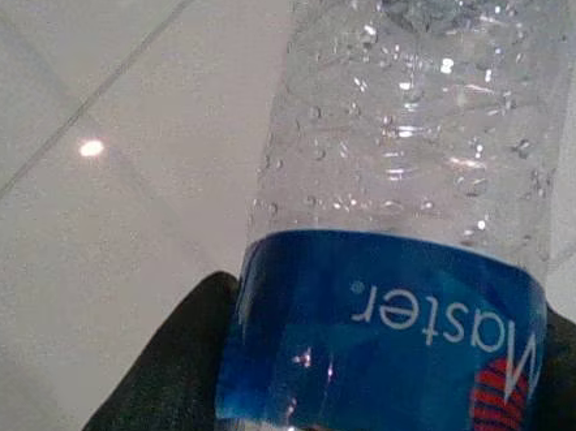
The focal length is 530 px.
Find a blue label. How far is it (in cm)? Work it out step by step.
Position in the image: (369, 333)
Edges: (236, 311), (538, 375)
Span in the image = √((538 - 236)² + (375 - 311)²) = 309 px
Actual span ≈ 4.3 cm
Distance from the camera = focal length · actual span / span in the image = 530 · 4.3 / 309 = 7.4 cm
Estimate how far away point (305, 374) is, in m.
0.069
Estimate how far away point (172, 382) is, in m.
0.072
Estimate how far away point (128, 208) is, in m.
0.663
